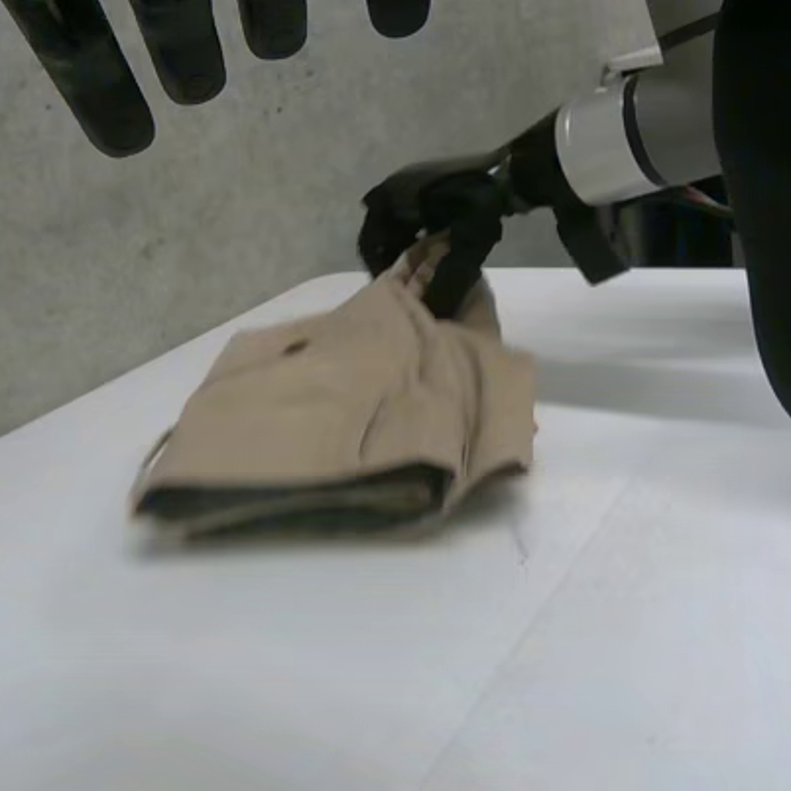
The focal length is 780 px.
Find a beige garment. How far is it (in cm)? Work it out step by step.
Position in the image: (351, 418)
Edge pixels: (149, 518), (500, 345)
Size in the image = √((500 − 149)² + (518 − 345)²) = 391 px
Actual size ≈ 22.8 cm
Distance = focal length × actual size ÷ size in the image = 780 × 22.8 ÷ 391 = 45.5 cm
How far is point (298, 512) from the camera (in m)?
0.453
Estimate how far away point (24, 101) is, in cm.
68.6
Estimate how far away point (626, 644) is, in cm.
31.1
